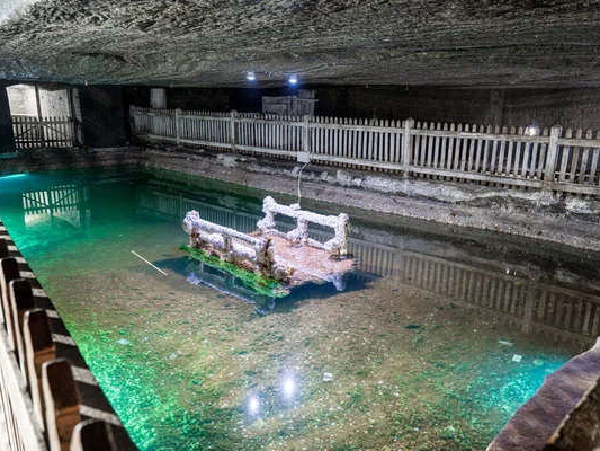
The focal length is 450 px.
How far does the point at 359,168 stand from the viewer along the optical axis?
1185 cm

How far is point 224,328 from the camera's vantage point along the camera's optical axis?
5.36m

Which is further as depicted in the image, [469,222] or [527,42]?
[469,222]

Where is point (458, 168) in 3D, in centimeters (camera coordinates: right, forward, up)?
(369, 1049, 132)

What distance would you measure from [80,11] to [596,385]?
10.1 ft

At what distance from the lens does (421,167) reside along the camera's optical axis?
10541 mm

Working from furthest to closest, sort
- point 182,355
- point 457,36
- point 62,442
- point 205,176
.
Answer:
point 205,176 → point 182,355 → point 457,36 → point 62,442

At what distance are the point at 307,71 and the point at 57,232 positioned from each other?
19.6 ft

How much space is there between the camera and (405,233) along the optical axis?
30.4ft

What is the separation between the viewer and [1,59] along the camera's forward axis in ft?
18.0

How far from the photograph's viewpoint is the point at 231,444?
3552 mm

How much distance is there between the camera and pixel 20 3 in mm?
2527

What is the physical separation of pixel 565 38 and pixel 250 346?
429 centimetres

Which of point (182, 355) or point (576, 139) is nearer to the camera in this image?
point (182, 355)

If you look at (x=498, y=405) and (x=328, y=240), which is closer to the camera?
(x=498, y=405)

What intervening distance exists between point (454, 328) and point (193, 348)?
10.2 feet

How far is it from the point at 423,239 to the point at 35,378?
8.08 meters

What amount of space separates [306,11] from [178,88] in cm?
1756

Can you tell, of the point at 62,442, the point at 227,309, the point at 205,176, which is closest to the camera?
the point at 62,442

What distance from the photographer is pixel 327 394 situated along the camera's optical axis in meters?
4.21

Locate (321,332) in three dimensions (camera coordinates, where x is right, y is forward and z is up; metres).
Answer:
(0.25, 5.34, -1.27)

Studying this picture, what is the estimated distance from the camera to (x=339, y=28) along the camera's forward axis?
11.5 ft

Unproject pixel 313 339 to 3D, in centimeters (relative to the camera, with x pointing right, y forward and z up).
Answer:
(16, 517, -132)
